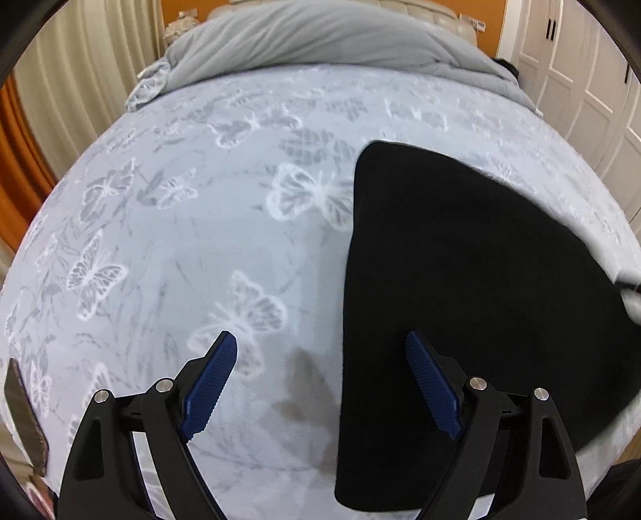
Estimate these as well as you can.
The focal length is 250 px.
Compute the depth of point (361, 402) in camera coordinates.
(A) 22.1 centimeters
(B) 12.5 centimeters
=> B
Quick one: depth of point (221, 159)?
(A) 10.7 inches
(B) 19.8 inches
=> A
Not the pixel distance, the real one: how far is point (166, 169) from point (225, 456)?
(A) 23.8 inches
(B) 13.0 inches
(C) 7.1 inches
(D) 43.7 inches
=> B
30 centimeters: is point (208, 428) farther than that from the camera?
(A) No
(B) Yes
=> A
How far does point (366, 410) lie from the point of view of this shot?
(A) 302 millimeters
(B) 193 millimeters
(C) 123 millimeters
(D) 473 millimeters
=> C
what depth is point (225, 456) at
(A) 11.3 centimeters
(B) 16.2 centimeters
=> A
